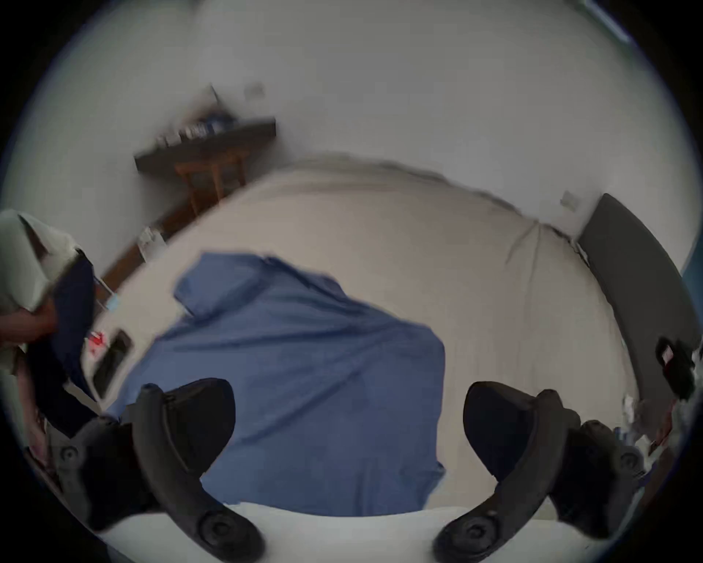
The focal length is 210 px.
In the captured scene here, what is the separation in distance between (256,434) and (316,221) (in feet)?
1.718

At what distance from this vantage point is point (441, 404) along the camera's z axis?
277mm

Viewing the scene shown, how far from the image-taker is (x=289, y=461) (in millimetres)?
199

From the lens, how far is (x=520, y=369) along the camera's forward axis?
0.320 m

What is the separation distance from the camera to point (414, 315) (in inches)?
15.41

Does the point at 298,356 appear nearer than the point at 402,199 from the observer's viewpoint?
Yes

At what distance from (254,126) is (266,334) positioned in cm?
122.8

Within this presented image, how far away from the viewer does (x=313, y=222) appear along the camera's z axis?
1.852ft

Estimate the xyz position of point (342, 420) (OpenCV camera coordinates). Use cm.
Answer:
(-1.3, 19.4, 25.0)

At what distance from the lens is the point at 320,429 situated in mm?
237

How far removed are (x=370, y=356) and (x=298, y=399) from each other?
0.133 metres

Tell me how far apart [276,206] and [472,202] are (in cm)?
88.3

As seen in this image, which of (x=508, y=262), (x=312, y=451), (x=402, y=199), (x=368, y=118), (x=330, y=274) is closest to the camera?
(x=312, y=451)

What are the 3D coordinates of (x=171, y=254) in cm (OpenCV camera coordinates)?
(-49.5, -7.7, 42.8)

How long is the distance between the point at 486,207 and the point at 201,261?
118.0 centimetres

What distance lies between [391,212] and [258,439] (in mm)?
678

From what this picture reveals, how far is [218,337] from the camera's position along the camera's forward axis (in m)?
0.299

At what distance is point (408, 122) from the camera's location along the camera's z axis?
2.927 ft

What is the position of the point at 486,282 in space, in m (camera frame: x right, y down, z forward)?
(0.359, -0.001, 0.484)

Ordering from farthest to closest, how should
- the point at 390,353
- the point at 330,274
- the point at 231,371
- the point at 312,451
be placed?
the point at 330,274 → the point at 390,353 → the point at 231,371 → the point at 312,451

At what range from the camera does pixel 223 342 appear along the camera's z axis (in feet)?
0.964

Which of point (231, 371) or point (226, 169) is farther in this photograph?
point (226, 169)

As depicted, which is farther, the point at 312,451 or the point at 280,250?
the point at 280,250
